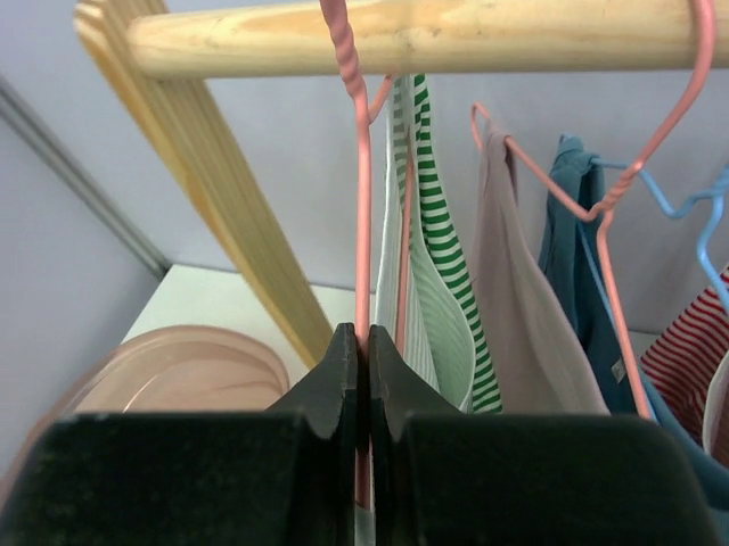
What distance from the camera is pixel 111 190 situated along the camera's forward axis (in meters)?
0.772

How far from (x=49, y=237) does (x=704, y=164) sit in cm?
90.3

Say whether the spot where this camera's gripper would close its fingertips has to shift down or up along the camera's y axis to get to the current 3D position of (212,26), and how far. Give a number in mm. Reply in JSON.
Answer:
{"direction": "up", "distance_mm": 127}

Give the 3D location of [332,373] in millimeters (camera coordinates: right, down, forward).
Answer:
(-8, 22, 100)

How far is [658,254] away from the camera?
528 mm

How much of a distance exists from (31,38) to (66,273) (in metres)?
0.383

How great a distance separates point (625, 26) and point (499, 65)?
4.0 cm

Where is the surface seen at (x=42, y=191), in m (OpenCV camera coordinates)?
(-0.525, -0.139, 0.708)

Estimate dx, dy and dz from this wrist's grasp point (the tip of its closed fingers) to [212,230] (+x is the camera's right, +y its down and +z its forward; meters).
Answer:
(-0.103, -0.051, 0.149)

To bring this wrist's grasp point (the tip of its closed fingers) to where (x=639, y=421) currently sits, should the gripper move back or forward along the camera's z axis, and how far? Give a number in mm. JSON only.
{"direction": "back", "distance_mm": 115}

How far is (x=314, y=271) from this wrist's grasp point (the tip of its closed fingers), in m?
0.657

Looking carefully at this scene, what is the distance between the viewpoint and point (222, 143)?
10.84 inches

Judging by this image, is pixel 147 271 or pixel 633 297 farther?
pixel 147 271

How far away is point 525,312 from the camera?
1.021 feet

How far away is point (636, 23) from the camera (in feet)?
0.457

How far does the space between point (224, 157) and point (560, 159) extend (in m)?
0.239

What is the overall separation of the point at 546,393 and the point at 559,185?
148mm

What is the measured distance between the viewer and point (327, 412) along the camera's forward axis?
78mm

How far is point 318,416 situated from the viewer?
0.076 metres

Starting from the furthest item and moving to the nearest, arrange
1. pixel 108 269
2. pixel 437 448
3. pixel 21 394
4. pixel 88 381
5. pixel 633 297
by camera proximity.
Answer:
pixel 108 269 → pixel 21 394 → pixel 88 381 → pixel 633 297 → pixel 437 448

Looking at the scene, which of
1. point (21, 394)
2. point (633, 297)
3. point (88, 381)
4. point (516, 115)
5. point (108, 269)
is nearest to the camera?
point (516, 115)

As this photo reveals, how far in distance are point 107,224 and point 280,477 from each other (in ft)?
3.054

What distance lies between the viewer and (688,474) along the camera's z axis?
3.2 cm

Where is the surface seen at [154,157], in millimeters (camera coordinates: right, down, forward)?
(-319, -179, 658)

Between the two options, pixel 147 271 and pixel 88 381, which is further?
pixel 147 271

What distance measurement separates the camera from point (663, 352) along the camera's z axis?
42.0 centimetres

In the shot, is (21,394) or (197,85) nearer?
(197,85)
